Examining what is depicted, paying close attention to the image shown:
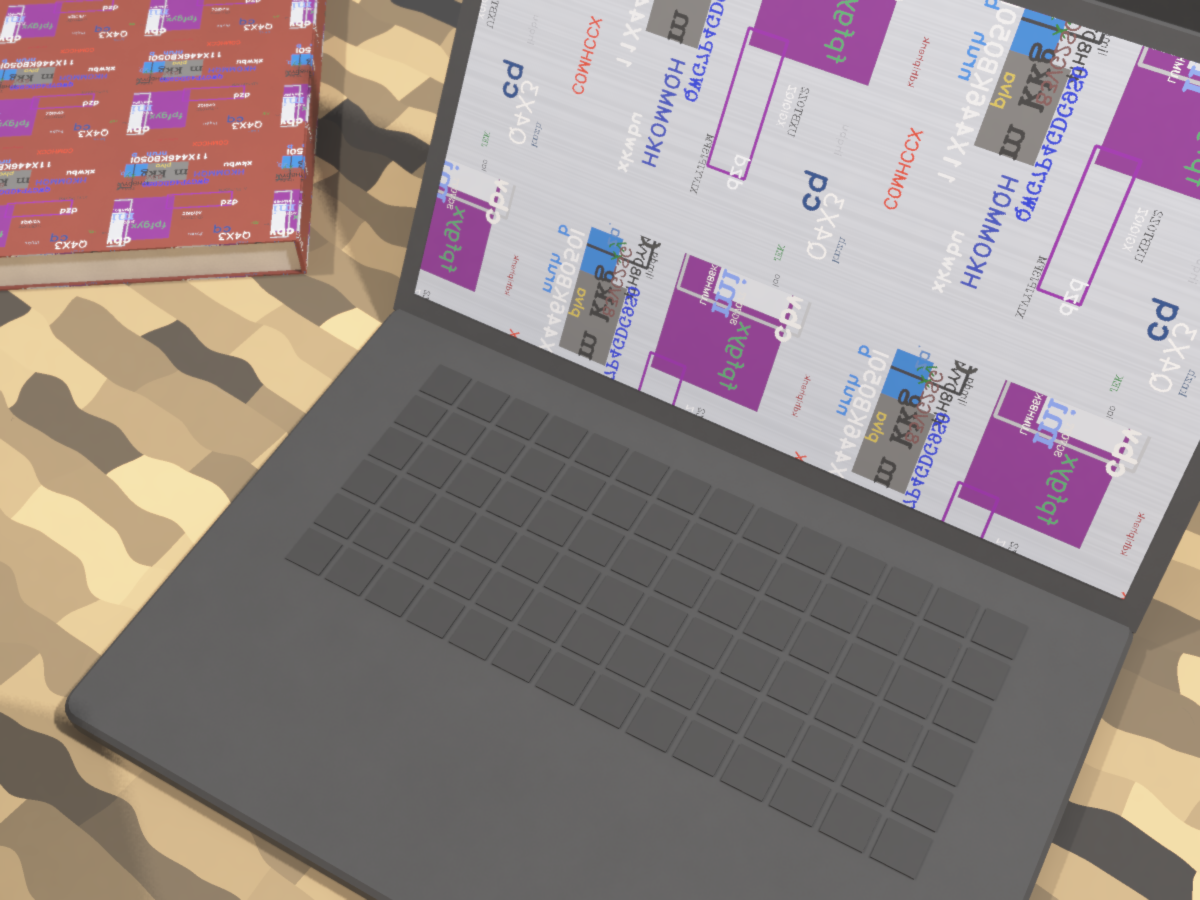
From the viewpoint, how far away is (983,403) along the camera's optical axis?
557 millimetres

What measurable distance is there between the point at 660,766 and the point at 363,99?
0.395m

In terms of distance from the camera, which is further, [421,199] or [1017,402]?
[421,199]

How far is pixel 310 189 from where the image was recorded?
70.9 centimetres

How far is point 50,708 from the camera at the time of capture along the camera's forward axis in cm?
55.7

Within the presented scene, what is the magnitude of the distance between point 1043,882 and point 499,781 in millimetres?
192

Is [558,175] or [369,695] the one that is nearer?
[369,695]

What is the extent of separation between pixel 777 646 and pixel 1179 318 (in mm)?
185

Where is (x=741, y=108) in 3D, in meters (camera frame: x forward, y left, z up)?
(0.566, -0.054, 0.130)

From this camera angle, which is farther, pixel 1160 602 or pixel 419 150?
pixel 419 150

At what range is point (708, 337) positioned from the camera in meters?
0.596

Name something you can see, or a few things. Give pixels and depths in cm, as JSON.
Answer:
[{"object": "laptop", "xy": [717, 467], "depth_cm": 60.3}]

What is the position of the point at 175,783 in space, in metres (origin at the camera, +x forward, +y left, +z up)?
(0.530, 0.152, -0.119)

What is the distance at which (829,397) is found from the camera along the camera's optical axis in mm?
582

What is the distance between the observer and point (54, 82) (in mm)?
731

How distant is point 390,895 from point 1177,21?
0.630 m

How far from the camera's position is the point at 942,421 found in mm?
565

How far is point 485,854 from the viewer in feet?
1.670
